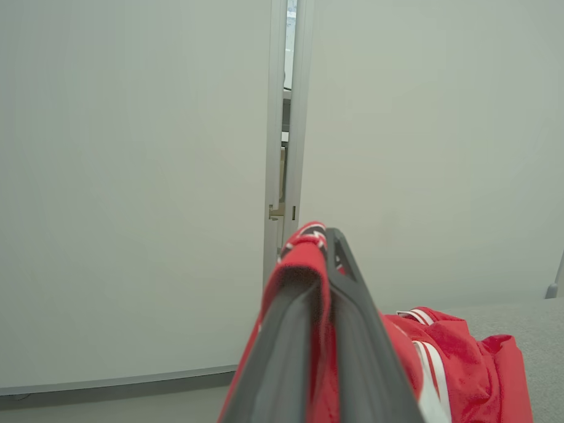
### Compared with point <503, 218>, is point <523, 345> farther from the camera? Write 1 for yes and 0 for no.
0

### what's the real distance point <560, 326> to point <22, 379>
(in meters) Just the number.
1.133

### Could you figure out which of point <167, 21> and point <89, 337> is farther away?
point <89, 337>

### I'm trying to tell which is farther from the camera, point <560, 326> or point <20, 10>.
point <20, 10>

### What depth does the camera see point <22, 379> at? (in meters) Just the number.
0.720

